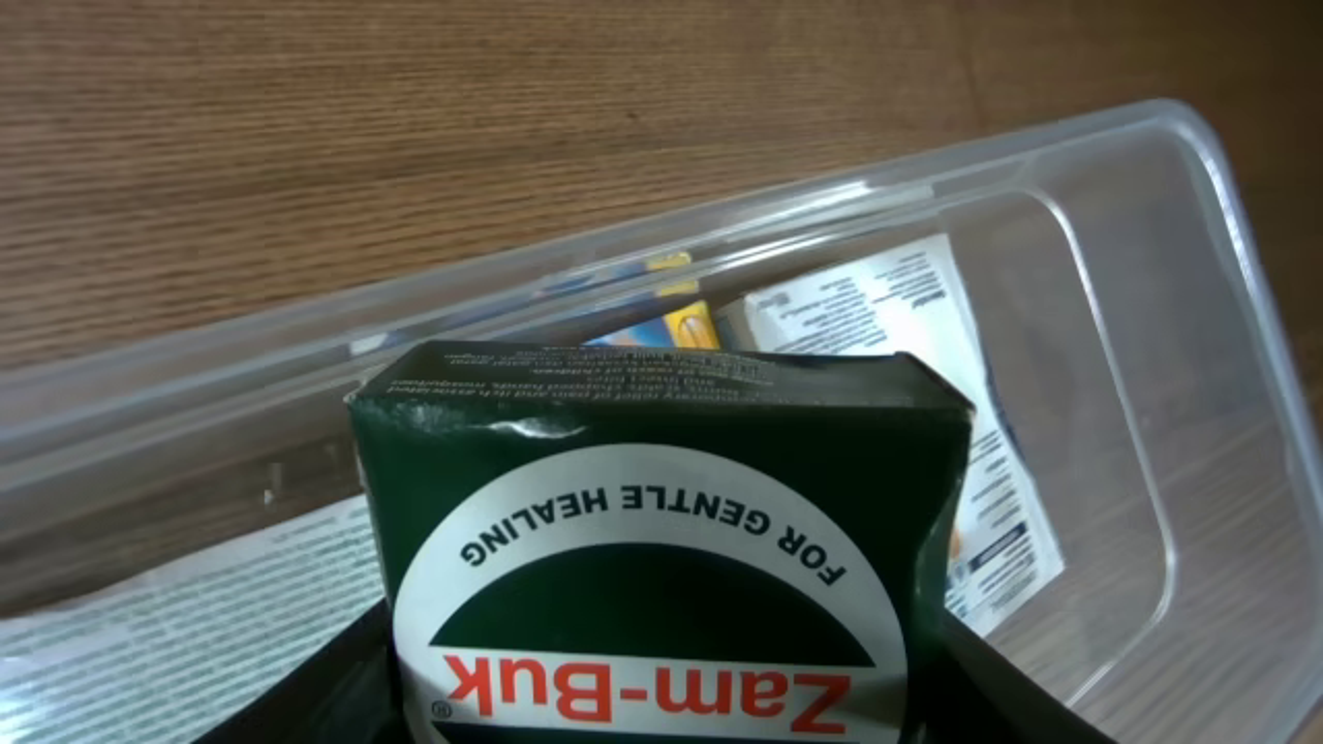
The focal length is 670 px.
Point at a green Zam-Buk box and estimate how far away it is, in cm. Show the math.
Pixel: (662, 515)
Endpoints: (379, 542), (945, 542)
Span in pixels = 945 - 379 = 566 px
Physical span ~ 5.7 cm
Depth = focal length * physical span / span in pixels = 670 * 5.7 / 566 = 6.7 cm
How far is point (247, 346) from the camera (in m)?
0.153
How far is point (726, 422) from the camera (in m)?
0.063
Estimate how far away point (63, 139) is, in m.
0.144
